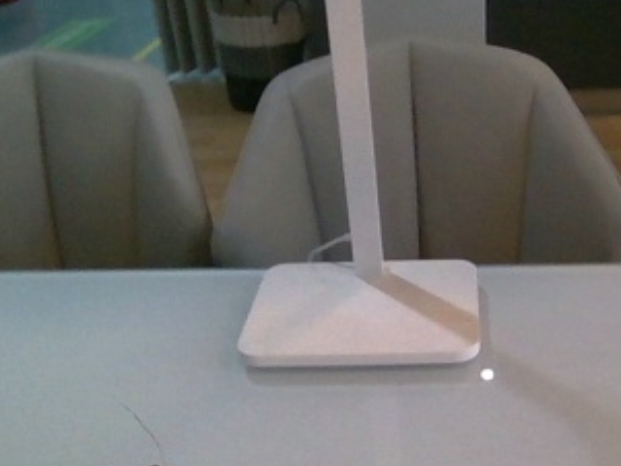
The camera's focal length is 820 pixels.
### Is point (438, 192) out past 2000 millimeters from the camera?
No.

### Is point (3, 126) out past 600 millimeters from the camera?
Yes.

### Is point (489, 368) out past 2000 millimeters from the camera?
No.

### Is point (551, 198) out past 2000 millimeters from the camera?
No.

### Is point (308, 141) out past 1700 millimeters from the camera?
No.

